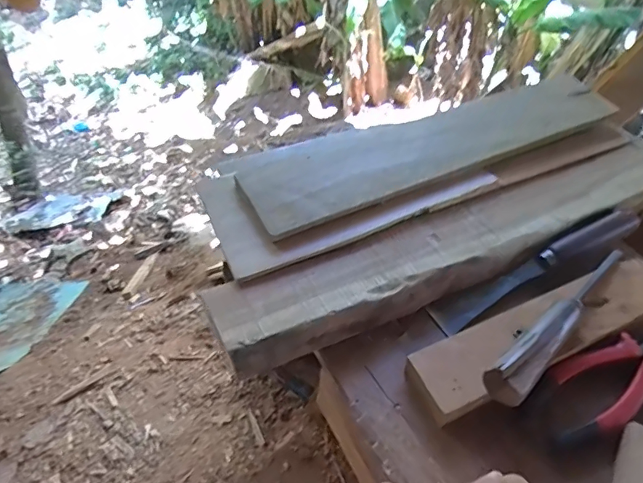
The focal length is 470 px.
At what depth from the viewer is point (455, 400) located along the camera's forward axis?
0.380m

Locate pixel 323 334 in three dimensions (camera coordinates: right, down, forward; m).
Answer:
(0.002, 0.084, 0.424)

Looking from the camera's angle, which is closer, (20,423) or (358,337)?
(358,337)

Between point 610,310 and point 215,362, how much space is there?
1.098 meters

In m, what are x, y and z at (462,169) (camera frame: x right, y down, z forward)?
(0.163, -0.084, 0.541)

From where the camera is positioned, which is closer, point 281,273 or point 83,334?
point 281,273

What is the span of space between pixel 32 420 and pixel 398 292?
121.4 centimetres

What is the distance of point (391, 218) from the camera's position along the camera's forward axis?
1.633ft

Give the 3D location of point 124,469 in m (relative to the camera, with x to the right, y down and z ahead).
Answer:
(-0.460, 0.533, 1.094)

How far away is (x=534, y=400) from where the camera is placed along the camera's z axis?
0.391 m

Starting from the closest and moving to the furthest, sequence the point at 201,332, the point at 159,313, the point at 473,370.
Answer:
the point at 473,370 < the point at 201,332 < the point at 159,313

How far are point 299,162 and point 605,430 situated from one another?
0.385m

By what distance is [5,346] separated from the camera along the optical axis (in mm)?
1551

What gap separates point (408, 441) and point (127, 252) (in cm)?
241.3

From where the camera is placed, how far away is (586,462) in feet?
1.174

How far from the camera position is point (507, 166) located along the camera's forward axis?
1.825ft

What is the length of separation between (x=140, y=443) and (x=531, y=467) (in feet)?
3.426

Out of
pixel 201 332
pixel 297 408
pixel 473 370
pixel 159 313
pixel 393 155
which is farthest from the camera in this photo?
pixel 159 313

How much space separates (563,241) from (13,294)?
1952 millimetres

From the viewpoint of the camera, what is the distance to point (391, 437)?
0.384 meters

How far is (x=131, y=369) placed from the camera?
4.396ft

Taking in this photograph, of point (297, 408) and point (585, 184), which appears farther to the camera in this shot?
point (297, 408)

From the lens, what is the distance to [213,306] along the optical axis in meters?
0.420
